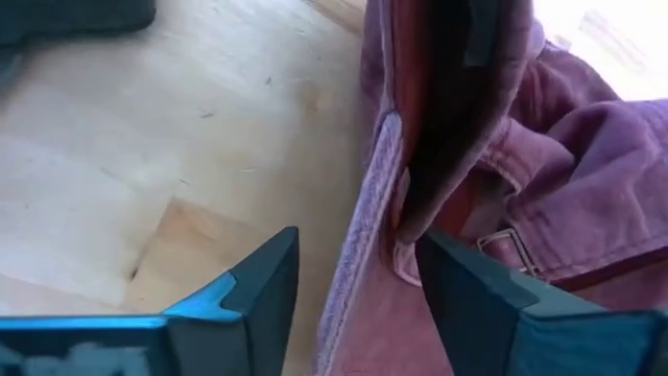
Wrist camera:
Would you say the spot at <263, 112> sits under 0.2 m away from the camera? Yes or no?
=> Yes.
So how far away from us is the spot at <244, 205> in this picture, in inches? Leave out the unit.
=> 5.3
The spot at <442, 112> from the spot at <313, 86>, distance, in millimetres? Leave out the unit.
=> 66
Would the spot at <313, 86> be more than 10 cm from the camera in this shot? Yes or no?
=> Yes.
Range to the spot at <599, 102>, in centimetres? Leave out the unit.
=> 12.2
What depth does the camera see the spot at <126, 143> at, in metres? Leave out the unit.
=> 0.120
